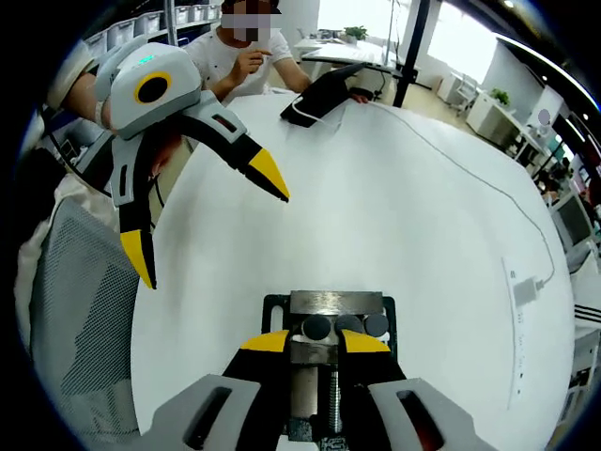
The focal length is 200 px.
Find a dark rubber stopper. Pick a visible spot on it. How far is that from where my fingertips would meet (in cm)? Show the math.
Where the fingertips would meet: pixel (316, 328), depth ≈ 12.5 cm
Dark rubber stopper: pixel (316, 327), depth ≈ 12.5 cm
Forward = object depth - fingertip depth = 12.5 - 12.5 = 0.0 cm
Right of the fingertips ≈ 0.0 cm
Down from the fingertips ≈ -0.1 cm
Total distance = sqrt(forward^2 + right^2 + down^2) = sqrt(0.0^2 + 0.0^2 + (-0.1)^2) = 0.1 cm
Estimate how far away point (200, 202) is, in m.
0.25
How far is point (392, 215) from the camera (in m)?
0.26
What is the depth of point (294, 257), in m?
0.22
